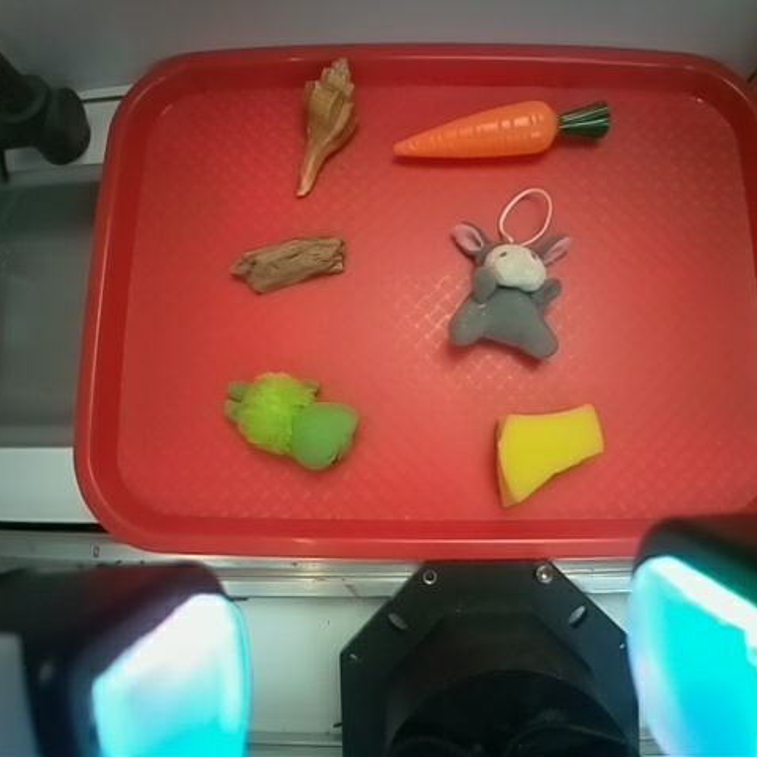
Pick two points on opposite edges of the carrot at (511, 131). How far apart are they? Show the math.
Physical span ≈ 12.7 cm
Endpoints: (396, 154), (609, 112)
Apparent span = sqrt((609 - 396)^2 + (154 - 112)^2) = 217 px
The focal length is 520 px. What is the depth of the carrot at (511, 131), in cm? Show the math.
Distance from the camera = focal length * physical span / apparent span = 520 * 12.7 / 217 = 30.4 cm
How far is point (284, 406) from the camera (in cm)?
26.7
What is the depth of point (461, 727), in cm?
19.6
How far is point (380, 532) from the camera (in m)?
0.276
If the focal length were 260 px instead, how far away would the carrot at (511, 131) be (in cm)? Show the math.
Distance from the camera = focal length * physical span / apparent span = 260 * 12.7 / 217 = 15.2 cm
